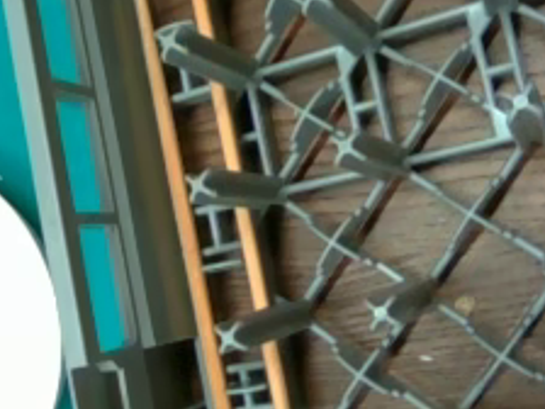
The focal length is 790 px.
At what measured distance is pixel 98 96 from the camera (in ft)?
1.057

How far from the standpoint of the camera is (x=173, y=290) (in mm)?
336

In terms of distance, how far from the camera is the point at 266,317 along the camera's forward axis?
1.015 feet

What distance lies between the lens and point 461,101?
32.5 cm

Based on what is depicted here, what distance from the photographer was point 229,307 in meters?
0.354

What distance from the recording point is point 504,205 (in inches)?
12.58

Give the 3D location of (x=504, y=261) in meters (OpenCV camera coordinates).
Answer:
(0.088, 0.022, 0.318)

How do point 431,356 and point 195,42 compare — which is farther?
point 431,356

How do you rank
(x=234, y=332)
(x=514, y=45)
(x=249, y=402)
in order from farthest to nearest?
1. (x=249, y=402)
2. (x=514, y=45)
3. (x=234, y=332)

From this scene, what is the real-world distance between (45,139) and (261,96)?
4.10 inches

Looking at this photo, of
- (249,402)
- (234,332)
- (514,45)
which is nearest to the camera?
(234,332)

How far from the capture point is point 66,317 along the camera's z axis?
27.7 centimetres

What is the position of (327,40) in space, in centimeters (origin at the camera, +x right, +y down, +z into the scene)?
(2.2, -6.9, 34.1)

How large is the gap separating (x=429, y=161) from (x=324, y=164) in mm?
43

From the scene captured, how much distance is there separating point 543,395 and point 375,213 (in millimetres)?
94

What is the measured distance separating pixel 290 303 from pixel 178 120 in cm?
10.0

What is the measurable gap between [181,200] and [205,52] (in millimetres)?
78

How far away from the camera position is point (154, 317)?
320 mm

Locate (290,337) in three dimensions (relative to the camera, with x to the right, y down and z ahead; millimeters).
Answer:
(7, 57, 340)

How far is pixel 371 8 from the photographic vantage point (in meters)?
0.339

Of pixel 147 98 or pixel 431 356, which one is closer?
pixel 431 356

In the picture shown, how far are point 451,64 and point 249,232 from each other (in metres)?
0.103
